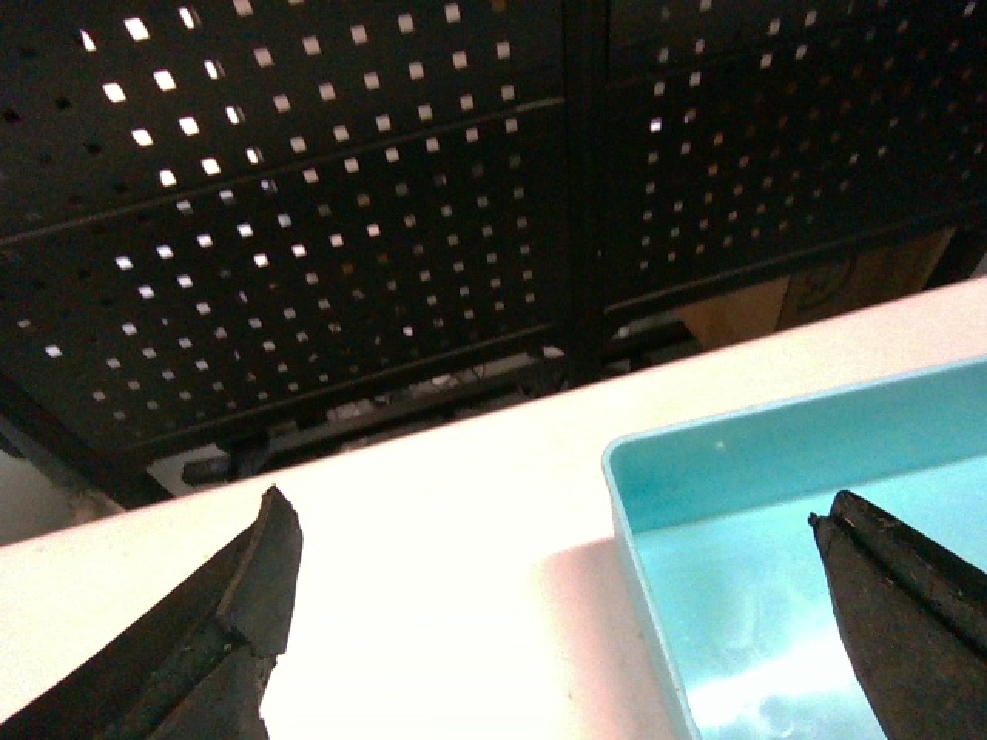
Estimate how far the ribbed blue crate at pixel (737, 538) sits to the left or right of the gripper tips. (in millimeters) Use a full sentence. To be in line with the ribbed blue crate at pixel (737, 538), the fingertips should slide 126 millimeters to the right.
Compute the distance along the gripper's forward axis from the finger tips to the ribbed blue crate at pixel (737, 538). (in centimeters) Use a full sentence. Moving straight along its axis, the tool tip reaches the level of the ribbed blue crate at pixel (737, 538) after 19.3 centimeters.
